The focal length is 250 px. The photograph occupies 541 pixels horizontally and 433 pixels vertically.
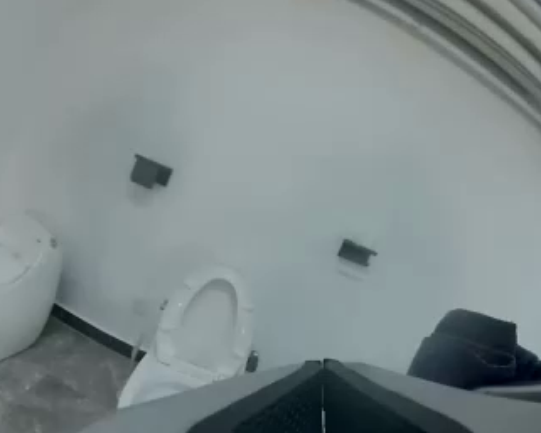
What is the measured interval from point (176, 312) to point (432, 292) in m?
1.38

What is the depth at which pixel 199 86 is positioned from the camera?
4.392ft

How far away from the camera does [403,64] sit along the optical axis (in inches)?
51.57

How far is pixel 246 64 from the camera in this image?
4.382ft

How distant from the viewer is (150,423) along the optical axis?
0.06 m

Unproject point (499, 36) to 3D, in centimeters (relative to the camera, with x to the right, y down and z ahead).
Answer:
(134.9, -117.6, 101.9)

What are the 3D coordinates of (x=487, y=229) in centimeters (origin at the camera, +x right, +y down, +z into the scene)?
(137.6, 6.6, 127.3)

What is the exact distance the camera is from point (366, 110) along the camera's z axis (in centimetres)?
131.4

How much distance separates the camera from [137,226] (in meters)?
1.34

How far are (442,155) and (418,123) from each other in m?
0.24

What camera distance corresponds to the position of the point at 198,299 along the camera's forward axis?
100.4 cm

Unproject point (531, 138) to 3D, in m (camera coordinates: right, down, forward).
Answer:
(1.885, -0.630, 1.268)

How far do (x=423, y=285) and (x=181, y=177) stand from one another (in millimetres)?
1489

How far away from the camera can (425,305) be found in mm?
1281

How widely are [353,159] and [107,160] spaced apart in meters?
1.36

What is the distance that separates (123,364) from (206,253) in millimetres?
817

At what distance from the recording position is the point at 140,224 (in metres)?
1.34

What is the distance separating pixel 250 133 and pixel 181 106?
1.359 ft
